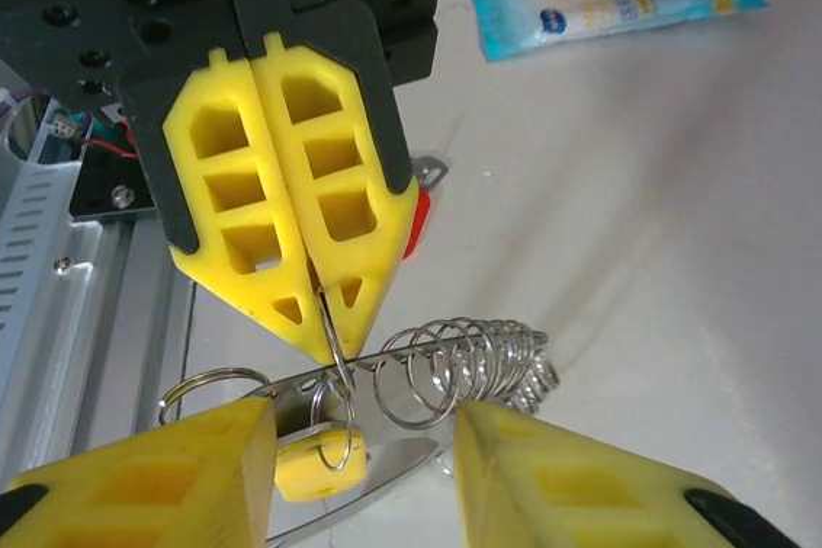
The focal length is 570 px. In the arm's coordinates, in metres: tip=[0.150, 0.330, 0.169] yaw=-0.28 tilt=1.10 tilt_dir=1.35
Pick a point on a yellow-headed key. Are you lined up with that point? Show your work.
Yellow-headed key: at (318, 467)
Going straight down, the gripper lands at: (375, 459)
Offset right in the image ≈ -0.011 m
Offset up in the image ≈ -0.002 m
Image right, in the arm's axes = (cos(yaw), sin(yaw)) = (cos(-0.28), sin(-0.28)) = (0.961, -0.276)
Image up, in the arm's axes = (-sin(yaw), cos(yaw)) = (0.276, 0.961)
Move = offset right · image right + offset up · image up = -0.011 · (0.961, -0.276) + (-0.002) · (0.276, 0.961) = (-0.011, 0.001) m
Target = tip + move = (0.150, 0.330) + (-0.011, 0.001) = (0.139, 0.331) m
Length of the move = √((-0.011)² + 0.001²) = 0.011 m
Lined up (within 0.02 m)? 0.011 < 0.02, so yes
